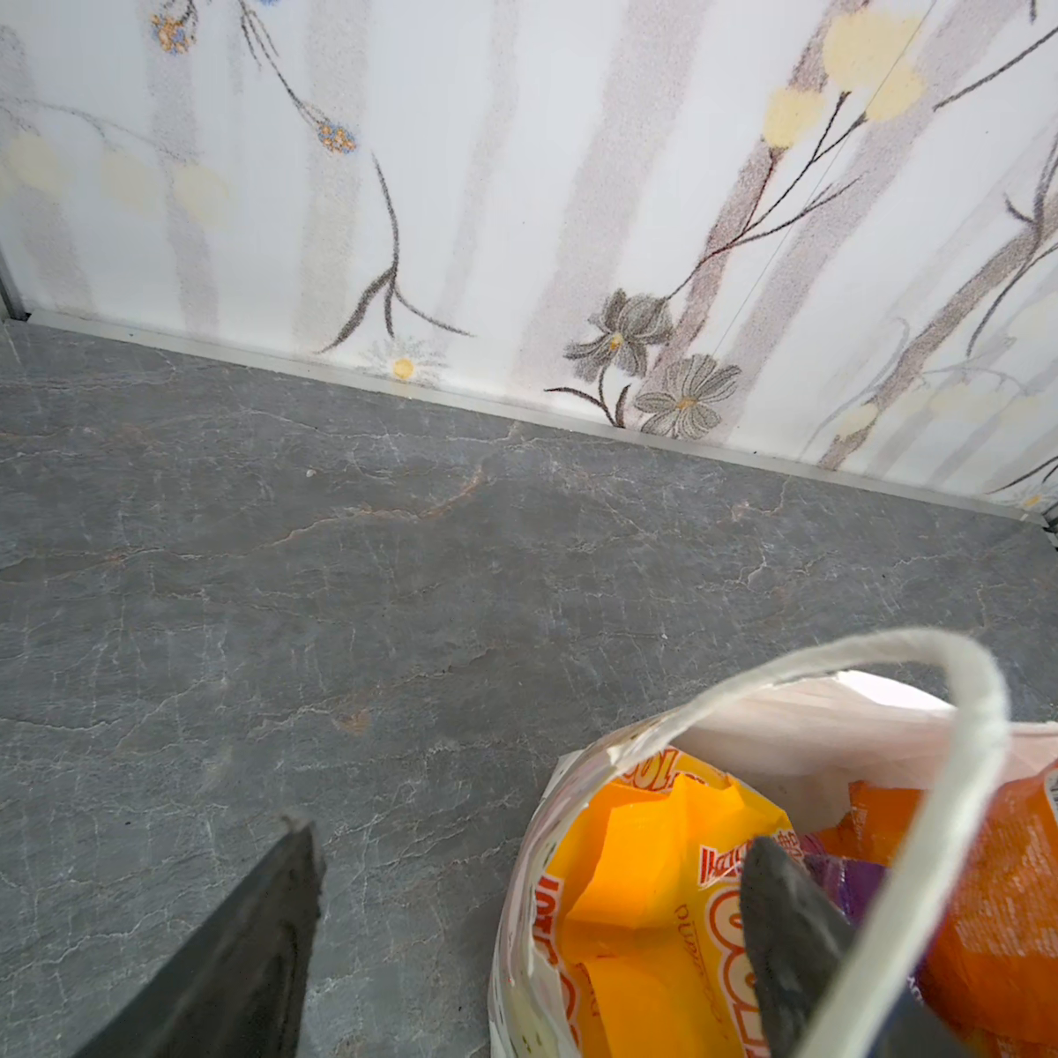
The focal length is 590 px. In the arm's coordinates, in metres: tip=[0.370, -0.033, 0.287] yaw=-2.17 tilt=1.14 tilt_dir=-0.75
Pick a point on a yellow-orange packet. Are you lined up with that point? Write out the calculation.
Yellow-orange packet: pixel (654, 879)
Spot straight below the gripper: (354, 963)
Error right in the image ≈ 0.078 m
Error up in the image ≈ 0.014 m
Image right, in the arm's axes = (cos(yaw), sin(yaw)) = (cos(-2.17), sin(-2.17)) = (-0.564, -0.826)
Image up, in the arm's axes = (-sin(yaw), cos(yaw)) = (0.826, -0.564)
Move = error right × image right + error up × image up = 0.078 × (-0.564, -0.826) + 0.014 × (0.826, -0.564) = (-0.032, -0.072) m
Target = tip + move = (0.370, -0.033) + (-0.032, -0.072) = (0.338, -0.105) m
Length of the move = √((-0.032)² + (-0.072)²) = 0.079 m
Lined up (within 0.02 m)? 0.079 ≥ 0.02, so no
